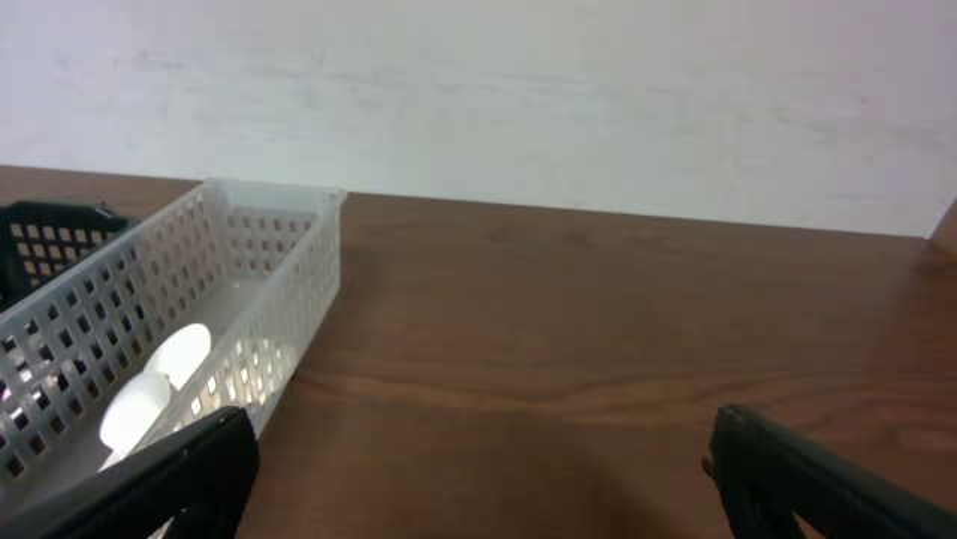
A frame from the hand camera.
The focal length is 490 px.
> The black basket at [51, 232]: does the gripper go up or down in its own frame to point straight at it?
Down
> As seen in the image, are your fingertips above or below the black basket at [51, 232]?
Below
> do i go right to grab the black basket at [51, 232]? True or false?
False
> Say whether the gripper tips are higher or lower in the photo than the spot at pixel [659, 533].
Higher
